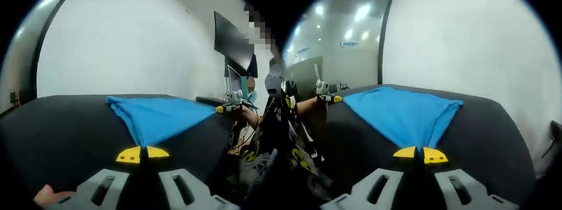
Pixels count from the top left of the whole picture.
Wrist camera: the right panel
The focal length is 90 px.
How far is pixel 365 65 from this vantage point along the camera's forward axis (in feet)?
2.987

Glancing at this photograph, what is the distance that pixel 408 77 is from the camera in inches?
33.30

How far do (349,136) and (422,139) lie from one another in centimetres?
13.8

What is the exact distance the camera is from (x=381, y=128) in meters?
0.167

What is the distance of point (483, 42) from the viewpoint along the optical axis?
398 mm

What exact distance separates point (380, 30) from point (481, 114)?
142.3cm

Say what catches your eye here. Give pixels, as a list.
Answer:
- small blue sign (348, 43)

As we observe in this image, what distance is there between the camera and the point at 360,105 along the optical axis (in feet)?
0.869

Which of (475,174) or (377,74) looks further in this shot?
(377,74)

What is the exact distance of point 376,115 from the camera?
8.24 inches

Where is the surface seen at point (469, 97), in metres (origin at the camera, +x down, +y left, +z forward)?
(-0.049, -0.301, 0.510)

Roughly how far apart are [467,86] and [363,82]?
1.107 meters

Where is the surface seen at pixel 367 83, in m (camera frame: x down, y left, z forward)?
(-0.268, 0.670, 1.016)

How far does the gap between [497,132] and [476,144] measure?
0.084 m

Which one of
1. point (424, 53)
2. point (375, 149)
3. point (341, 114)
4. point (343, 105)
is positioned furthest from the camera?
point (424, 53)

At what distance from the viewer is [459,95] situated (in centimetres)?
53.0

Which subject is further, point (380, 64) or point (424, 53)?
point (380, 64)

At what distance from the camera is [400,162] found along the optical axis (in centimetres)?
7.2
